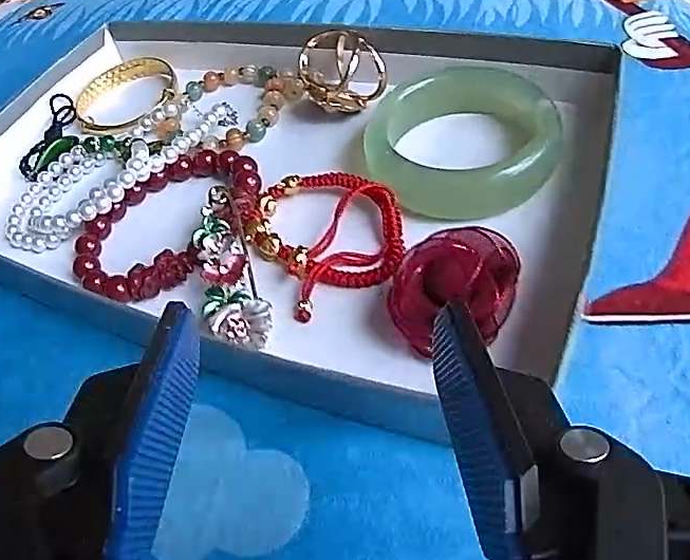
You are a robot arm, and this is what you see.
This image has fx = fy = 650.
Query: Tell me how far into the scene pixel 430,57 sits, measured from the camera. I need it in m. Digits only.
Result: 0.280
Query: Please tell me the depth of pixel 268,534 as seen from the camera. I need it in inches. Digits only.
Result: 6.9
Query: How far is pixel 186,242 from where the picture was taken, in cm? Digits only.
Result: 25.6
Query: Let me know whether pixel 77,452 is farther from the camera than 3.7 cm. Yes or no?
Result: Yes
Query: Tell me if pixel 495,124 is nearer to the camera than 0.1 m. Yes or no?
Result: No
